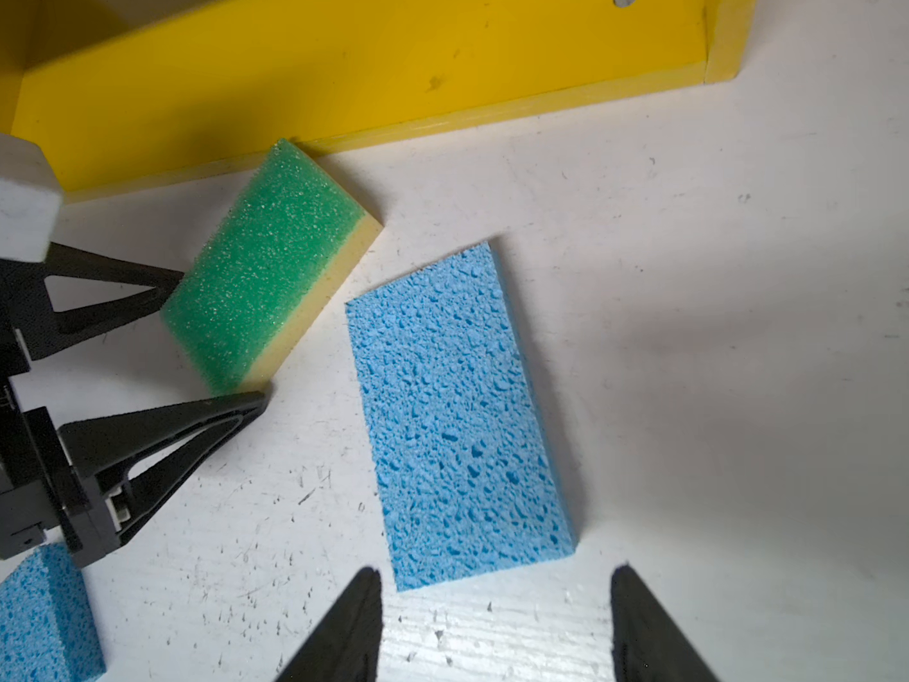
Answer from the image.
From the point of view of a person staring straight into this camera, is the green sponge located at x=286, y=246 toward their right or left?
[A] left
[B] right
B
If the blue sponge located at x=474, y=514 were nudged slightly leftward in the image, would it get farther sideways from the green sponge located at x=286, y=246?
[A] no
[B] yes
A
